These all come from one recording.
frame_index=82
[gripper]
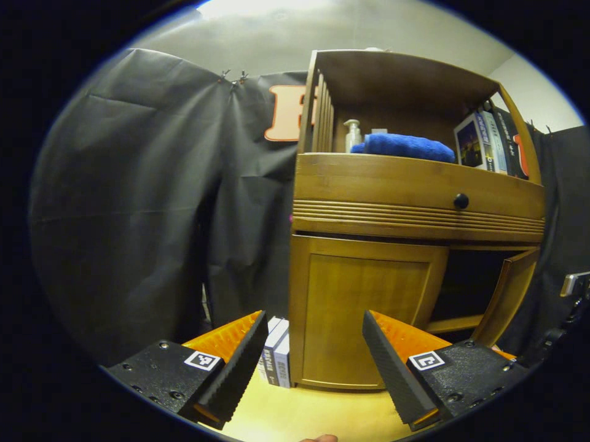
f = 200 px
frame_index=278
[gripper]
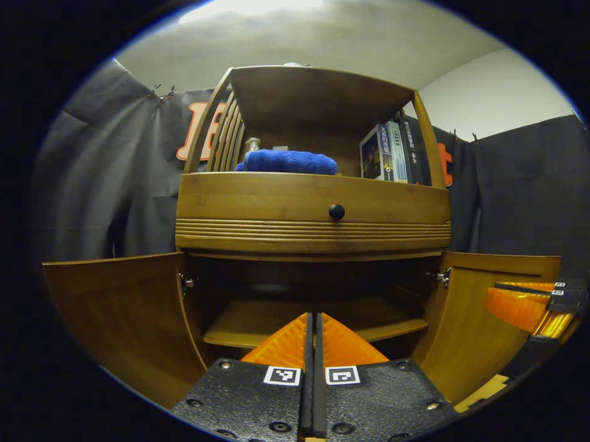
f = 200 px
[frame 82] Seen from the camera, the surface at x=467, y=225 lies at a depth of 220 mm.
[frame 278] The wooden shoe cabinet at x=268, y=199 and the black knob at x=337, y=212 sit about 107 mm from each other.
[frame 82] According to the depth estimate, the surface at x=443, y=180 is 233 mm from the camera.
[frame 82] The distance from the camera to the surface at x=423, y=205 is 247 mm.
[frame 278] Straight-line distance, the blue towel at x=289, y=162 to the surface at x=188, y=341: 428 mm.
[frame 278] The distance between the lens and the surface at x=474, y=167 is 657 mm.
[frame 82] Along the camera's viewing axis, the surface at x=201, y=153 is 590 mm out.
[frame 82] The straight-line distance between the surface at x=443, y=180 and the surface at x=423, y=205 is 60 mm.
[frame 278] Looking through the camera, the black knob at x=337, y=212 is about 289 mm away.
